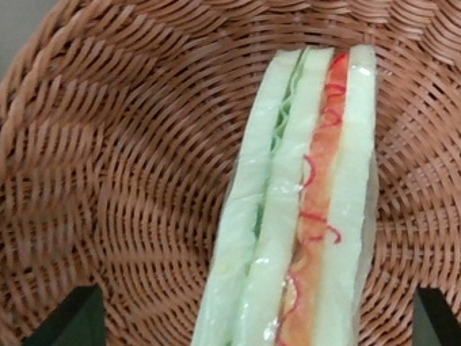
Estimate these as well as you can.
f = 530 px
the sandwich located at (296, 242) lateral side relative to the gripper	Right
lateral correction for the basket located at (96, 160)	9.3 cm left
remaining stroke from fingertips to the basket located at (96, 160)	11.2 cm
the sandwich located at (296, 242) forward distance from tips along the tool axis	1.4 cm
